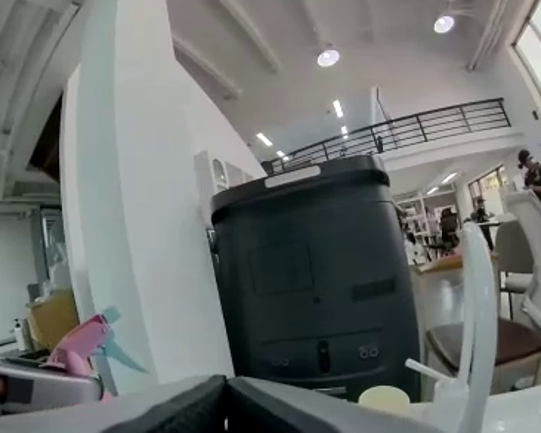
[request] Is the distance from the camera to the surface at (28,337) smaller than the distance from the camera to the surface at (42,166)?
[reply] yes
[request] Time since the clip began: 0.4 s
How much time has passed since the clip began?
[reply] 0.4 s have passed since the clip began.
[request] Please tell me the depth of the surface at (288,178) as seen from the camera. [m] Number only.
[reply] 0.550
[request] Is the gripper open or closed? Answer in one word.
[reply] Closed
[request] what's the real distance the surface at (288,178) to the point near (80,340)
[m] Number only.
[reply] 0.508
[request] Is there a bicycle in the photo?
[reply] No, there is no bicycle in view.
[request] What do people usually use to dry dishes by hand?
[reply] A dish towel
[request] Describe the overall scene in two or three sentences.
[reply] A large black plastic case or machine stands in the middle of a bright indoor space with white walls and a high ceiling. An upper level with a dark railing is behind it, and chairs and a work area are visible to the right. A pink object sits at the left, and dark gripper parts show along the bottom edge.
